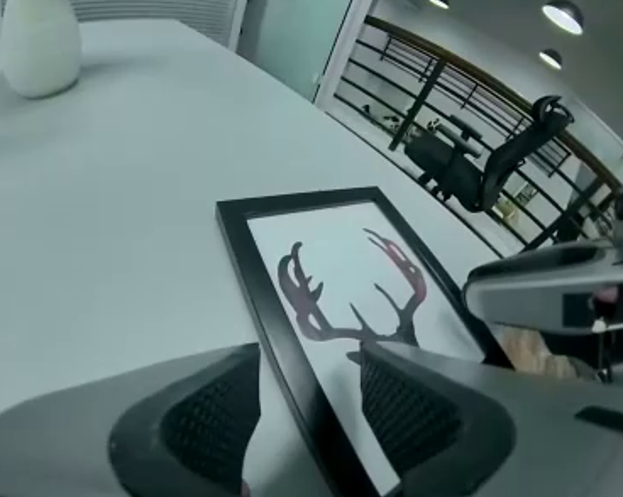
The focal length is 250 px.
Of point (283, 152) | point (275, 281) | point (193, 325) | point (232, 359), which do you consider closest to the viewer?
point (232, 359)

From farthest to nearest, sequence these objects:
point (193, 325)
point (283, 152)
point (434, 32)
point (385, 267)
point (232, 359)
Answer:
1. point (434, 32)
2. point (283, 152)
3. point (385, 267)
4. point (193, 325)
5. point (232, 359)

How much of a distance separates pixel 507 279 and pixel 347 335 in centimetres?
9.8

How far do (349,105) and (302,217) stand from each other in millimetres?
2580

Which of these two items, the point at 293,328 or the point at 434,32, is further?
the point at 434,32

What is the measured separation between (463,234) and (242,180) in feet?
0.79

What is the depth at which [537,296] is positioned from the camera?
0.11m

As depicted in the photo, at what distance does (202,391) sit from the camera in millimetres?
74

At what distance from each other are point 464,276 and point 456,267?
1.1cm

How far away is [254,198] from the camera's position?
18.0 centimetres

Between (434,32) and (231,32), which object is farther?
(434,32)

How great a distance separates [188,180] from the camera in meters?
0.18

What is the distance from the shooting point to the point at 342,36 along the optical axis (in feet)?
5.11

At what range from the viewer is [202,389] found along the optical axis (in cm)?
7.4

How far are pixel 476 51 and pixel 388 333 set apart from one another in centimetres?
549.5

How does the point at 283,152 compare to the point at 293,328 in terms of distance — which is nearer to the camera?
the point at 293,328

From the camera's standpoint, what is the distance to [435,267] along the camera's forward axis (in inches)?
7.73

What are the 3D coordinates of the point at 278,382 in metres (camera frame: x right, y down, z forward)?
(-0.016, 0.066, 0.119)

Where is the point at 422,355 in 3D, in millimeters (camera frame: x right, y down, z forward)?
(41, 41, 90)

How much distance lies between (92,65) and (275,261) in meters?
0.42

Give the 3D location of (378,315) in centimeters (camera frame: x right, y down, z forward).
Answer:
(4.2, 4.3, 15.8)

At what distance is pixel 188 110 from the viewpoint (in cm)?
24.1

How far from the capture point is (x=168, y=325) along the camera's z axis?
0.12 meters
